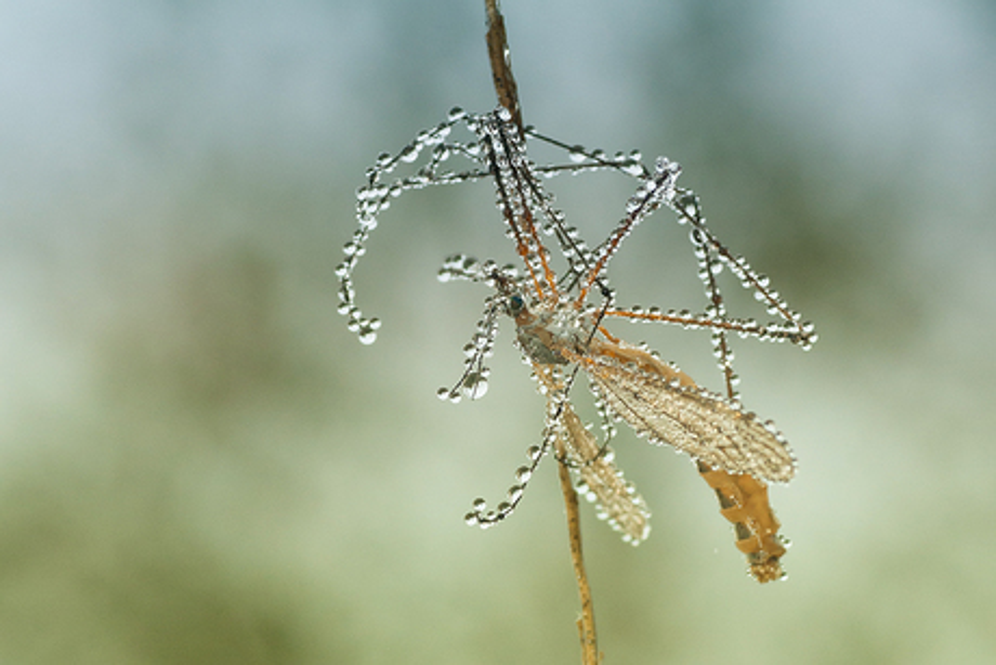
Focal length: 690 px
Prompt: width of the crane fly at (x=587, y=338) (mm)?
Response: 18 mm

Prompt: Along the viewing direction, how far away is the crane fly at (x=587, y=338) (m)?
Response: 0.03 m

